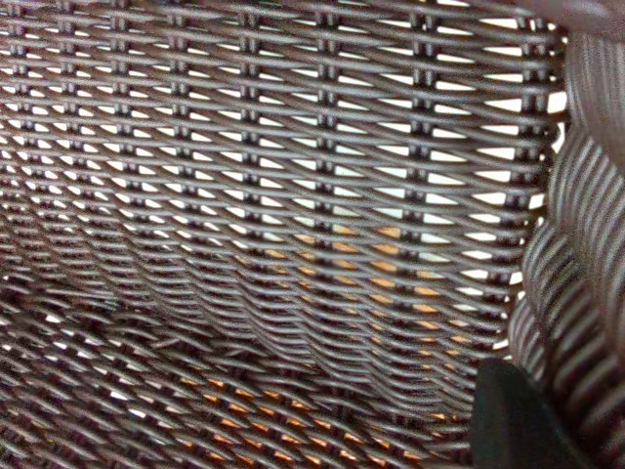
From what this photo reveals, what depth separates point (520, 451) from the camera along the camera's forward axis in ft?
0.294

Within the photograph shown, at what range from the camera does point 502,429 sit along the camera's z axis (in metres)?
0.096
